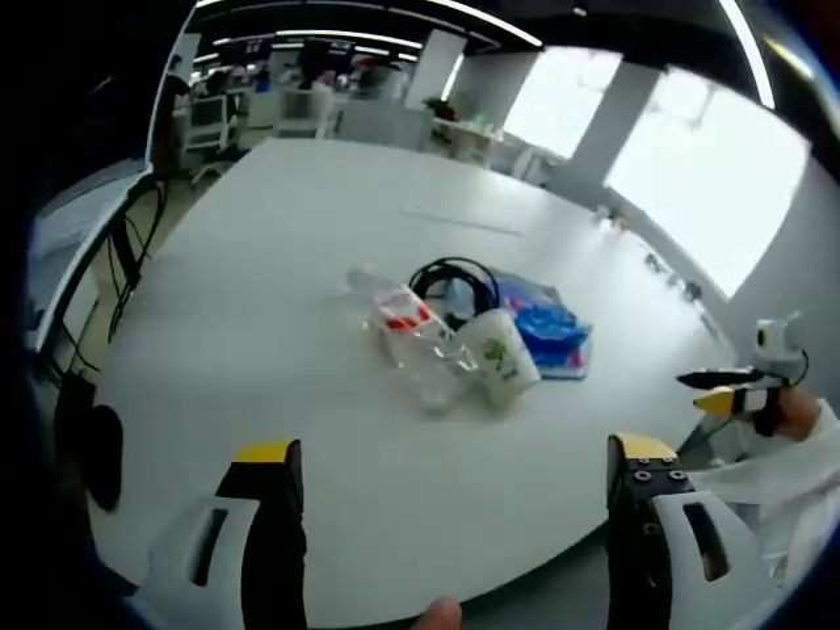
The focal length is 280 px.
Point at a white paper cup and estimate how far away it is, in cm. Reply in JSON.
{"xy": [491, 335], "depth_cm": 26.5}
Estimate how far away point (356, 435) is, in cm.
21.6
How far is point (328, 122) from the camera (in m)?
1.786
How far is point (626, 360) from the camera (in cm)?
43.4
